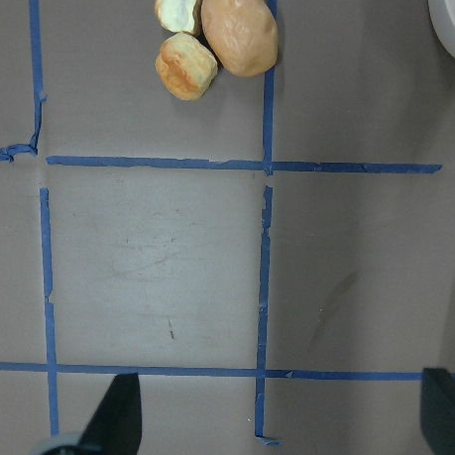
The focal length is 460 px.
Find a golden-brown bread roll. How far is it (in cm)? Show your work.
Location: (237, 21)
Edges: (208, 41), (269, 11)
Apparent span = sqrt((269 - 208)^2 + (41 - 11)^2) = 68 px
Real span: about 6.0 cm
Distance = focal length * real span / apparent span = 460 * 6.0 / 68 = 40.6 cm
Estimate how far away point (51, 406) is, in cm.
53.5
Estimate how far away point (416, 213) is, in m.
0.49
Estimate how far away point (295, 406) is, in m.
0.53
